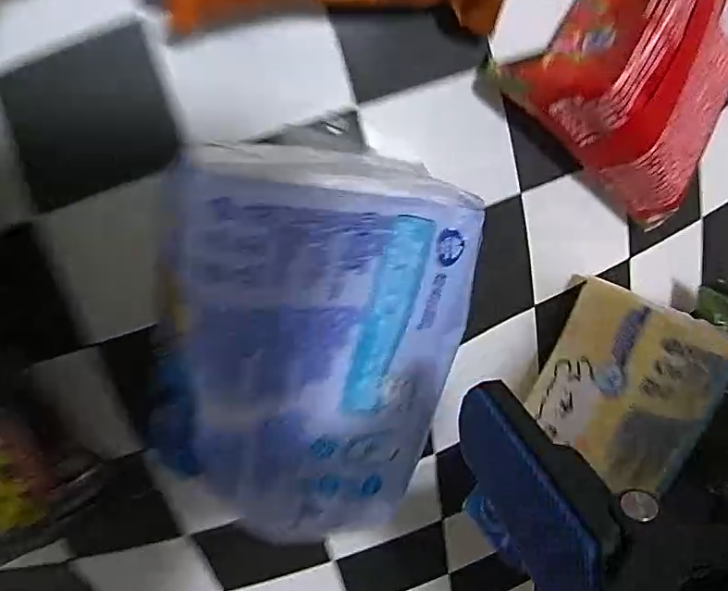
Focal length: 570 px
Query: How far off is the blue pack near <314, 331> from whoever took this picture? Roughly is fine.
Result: 14 cm.
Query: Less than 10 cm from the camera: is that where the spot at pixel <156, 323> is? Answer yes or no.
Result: No.
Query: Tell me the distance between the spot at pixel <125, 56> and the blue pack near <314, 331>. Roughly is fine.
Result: 8 cm.
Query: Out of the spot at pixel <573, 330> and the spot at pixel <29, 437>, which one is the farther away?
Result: The spot at pixel <573, 330>.
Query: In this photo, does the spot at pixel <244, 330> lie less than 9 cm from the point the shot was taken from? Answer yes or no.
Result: No.
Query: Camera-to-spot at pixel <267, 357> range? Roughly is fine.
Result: 14 cm.
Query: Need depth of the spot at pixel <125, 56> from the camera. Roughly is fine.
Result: 12 cm.
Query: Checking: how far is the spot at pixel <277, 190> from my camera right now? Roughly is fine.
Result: 13 cm.
